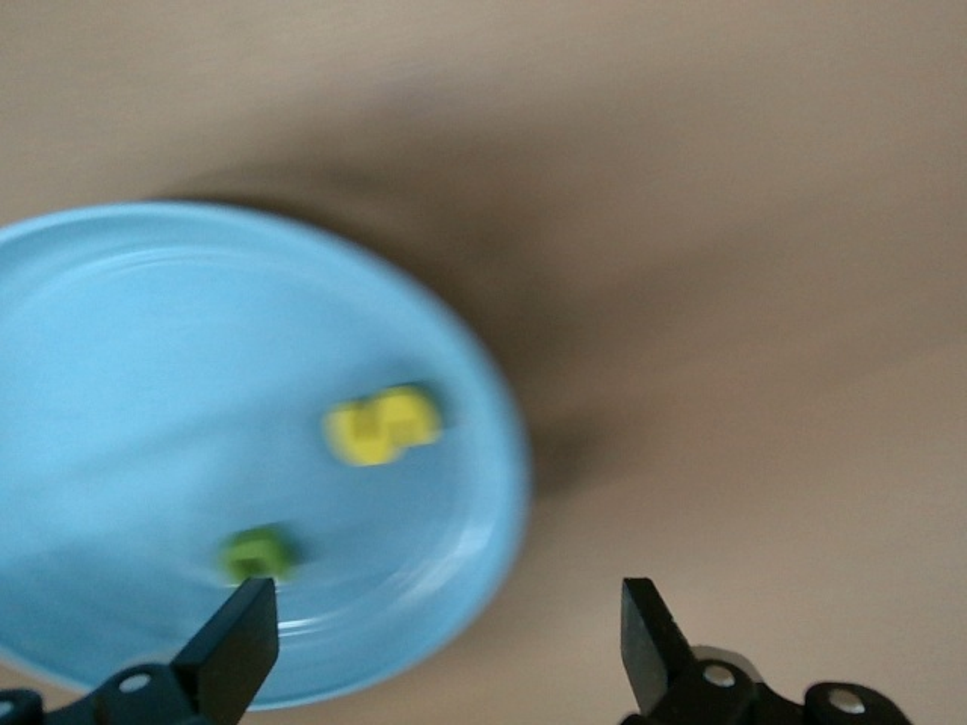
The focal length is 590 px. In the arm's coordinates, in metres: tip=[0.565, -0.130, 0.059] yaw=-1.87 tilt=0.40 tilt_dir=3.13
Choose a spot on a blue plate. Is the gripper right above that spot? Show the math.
Blue plate: at (189, 346)
Where the gripper would land: (441, 479)
Offset right in the image: about -0.076 m
Offset up in the image: about 0.055 m
Image right, in the arm's axes = (cos(yaw), sin(yaw)) = (cos(-1.87), sin(-1.87)) = (-0.295, -0.956)
Image up, in the arm's axes = (-sin(yaw), cos(yaw)) = (0.956, -0.295)
Move = offset right * image right + offset up * image up = -0.076 * (-0.295, -0.956) + 0.055 * (0.956, -0.295) = (0.075, 0.056) m
Target = tip + move = (0.565, -0.130) + (0.075, 0.056) = (0.640, -0.074) m
Length of the move = sqrt(0.075^2 + 0.056^2) = 0.094 m
Lined up (within 0.02 m)? 0.094 >= 0.02, so no
